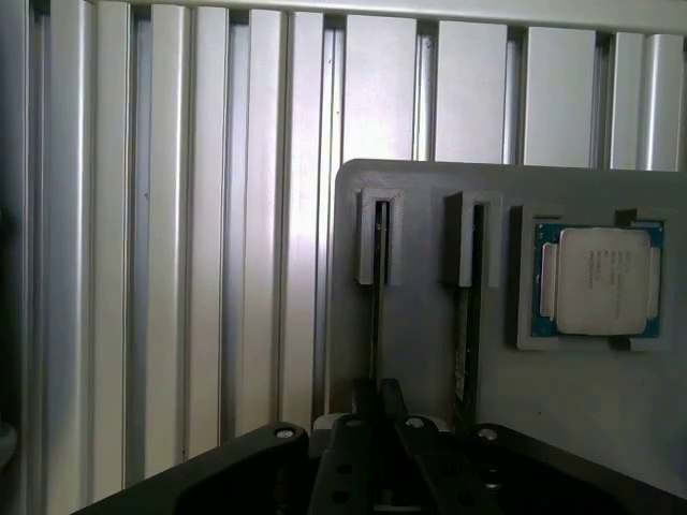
Input: Distance of the grey holder located at (419,353) relative to pixel (511,224)? (in centimetres) Round it. Tell me briefly.
Output: About 7cm apart.
Input: Range to the grey holder located at (419,353)? (in centimetres) Round it. Tell me briefly.
Output: 17cm.
Input: Pixel (246,167) is how far from the camera? (in centimetres) Round it. Tell me briefly.
Output: I'd say 18cm.
Input: Tell me the distance between pixel (281,493) and pixel (576,366). (in centimetres) Round it. Tell me briefly.
Output: Roughly 14cm in a straight line.
Input: hey which is further back, pixel (576,366) or pixel (281,493)
Tell me briefly.
Output: Pixel (576,366), I'd say.
Input: Can you tell how far pixel (511,224) is from the camera? (in centimetres) Round it. Tell me briefly.
Output: 17cm, roughly.
Input: Depth reading at pixel (661,57)? (in centimetres) Round it. Tell me briefly.
Output: 19cm.
Input: Tell me the distance between the camera and pixel (657,186). (in centimetres) Round it. Tell me briefly.
Output: Estimated at 18cm.
